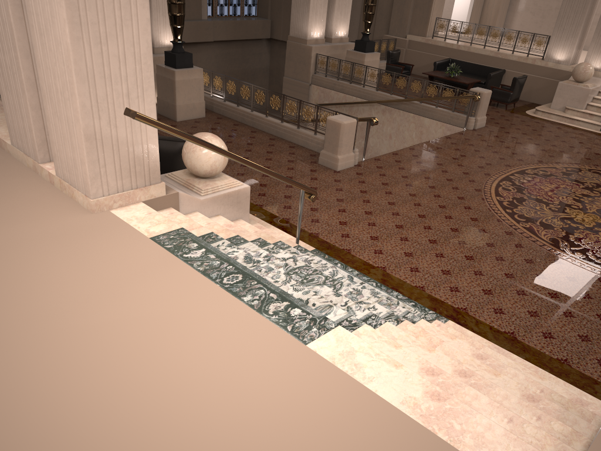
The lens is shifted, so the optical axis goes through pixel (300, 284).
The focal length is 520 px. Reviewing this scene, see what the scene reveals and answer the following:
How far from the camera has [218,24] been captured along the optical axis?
63.2 feet

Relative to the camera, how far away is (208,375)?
2968 mm

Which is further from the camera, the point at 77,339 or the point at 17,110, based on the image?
the point at 17,110

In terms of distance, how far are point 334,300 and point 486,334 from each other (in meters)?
1.91

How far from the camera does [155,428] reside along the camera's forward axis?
2.61m

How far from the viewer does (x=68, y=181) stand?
15.5 ft

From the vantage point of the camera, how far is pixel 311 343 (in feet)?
10.8

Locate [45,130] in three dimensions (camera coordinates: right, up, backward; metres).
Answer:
(-2.46, 1.49, -4.99)

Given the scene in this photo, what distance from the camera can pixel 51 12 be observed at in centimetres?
386

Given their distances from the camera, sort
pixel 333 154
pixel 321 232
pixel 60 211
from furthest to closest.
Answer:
1. pixel 333 154
2. pixel 321 232
3. pixel 60 211

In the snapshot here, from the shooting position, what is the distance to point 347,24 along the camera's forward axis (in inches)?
589

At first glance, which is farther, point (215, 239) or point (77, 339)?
point (215, 239)

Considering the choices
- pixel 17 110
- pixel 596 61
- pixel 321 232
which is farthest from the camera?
pixel 596 61

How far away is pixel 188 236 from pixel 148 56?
1.54 meters

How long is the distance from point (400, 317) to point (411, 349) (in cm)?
58

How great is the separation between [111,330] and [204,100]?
27.9 feet

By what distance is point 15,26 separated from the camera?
444cm

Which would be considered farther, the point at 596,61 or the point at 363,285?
the point at 596,61

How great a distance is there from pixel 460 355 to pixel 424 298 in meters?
1.75

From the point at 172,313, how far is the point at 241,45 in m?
20.3

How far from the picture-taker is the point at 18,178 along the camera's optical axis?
16.6 feet

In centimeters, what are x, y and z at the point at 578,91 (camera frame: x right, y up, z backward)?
(707, 490, -1315)

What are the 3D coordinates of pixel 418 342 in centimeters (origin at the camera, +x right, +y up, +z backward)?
(87, -42, -383)
